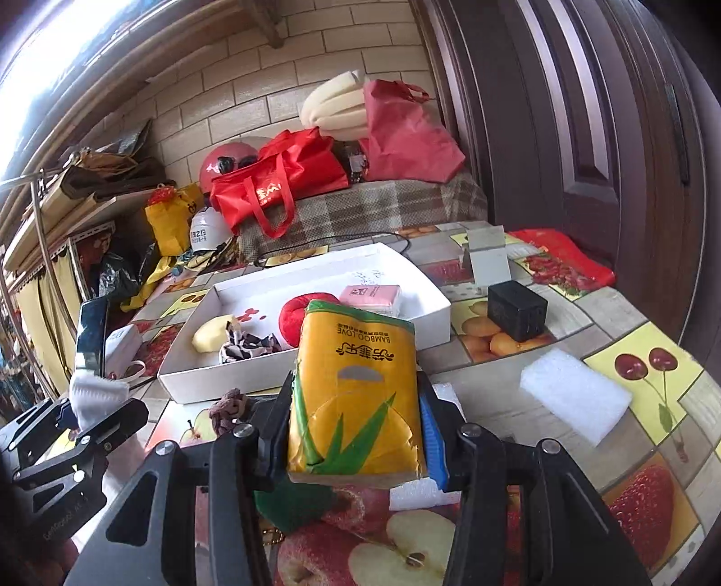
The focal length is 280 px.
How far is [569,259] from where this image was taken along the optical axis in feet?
1.736

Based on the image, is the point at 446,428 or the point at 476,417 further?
the point at 476,417

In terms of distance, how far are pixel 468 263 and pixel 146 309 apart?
27.10 inches

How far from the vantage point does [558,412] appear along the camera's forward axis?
149 mm

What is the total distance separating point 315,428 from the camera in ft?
0.252

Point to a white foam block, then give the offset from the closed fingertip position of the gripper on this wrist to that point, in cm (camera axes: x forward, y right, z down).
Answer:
(577, 397), offset (1.1, 15.1, 2.7)

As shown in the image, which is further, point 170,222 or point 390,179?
point 170,222

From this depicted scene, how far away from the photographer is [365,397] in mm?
87

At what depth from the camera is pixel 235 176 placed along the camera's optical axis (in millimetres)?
695

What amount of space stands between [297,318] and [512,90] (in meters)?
0.845

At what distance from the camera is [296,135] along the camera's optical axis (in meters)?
0.696

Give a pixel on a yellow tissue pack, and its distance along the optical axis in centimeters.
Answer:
(356,397), 8.6 centimeters

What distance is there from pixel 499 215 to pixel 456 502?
0.763 meters

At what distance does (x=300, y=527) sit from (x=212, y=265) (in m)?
0.840

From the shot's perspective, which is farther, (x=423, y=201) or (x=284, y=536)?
(x=423, y=201)

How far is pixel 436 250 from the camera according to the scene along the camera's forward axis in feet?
1.608

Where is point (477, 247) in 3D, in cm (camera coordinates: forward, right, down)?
(33.8, 15.9, -7.7)

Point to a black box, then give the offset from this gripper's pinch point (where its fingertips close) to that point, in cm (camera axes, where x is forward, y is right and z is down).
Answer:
[518,311], offset (9.7, 14.8, -3.1)

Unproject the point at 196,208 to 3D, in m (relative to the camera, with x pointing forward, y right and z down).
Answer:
(0.870, -0.600, -0.361)

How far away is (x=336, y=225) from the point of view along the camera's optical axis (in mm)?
744

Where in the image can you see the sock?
[95,395]
